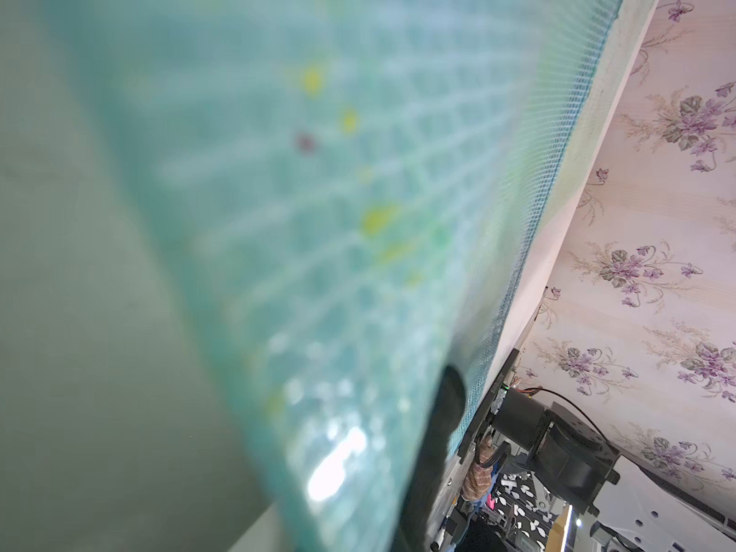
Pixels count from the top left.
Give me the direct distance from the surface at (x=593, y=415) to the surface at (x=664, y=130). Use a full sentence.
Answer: The surface at (x=664, y=130) lies at a distance from the surface at (x=593, y=415) of about 56.7cm.
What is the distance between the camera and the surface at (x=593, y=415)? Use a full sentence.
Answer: In this image, the depth of the surface at (x=593, y=415) is roughly 73.7cm.
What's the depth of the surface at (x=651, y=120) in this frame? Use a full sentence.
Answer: The surface at (x=651, y=120) has a depth from the camera of 51.9cm.
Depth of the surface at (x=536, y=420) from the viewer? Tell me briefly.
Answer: The surface at (x=536, y=420) sits 44.4cm from the camera.
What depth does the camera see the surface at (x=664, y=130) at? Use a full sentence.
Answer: In this image, the depth of the surface at (x=664, y=130) is roughly 51.4cm.
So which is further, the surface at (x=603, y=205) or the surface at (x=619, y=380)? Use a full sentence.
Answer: Of the surface at (x=603, y=205) and the surface at (x=619, y=380), the one sitting further away is the surface at (x=619, y=380).
